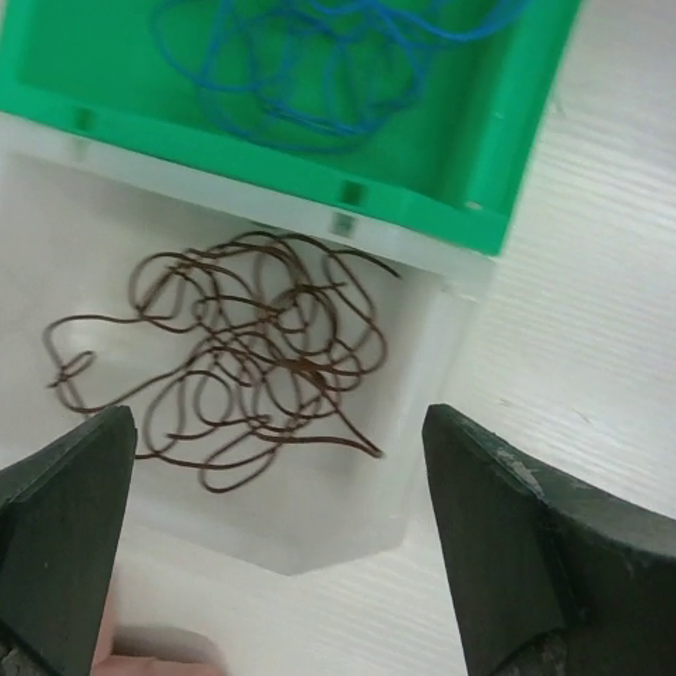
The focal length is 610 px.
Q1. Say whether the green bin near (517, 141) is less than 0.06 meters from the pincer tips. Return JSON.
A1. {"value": false}

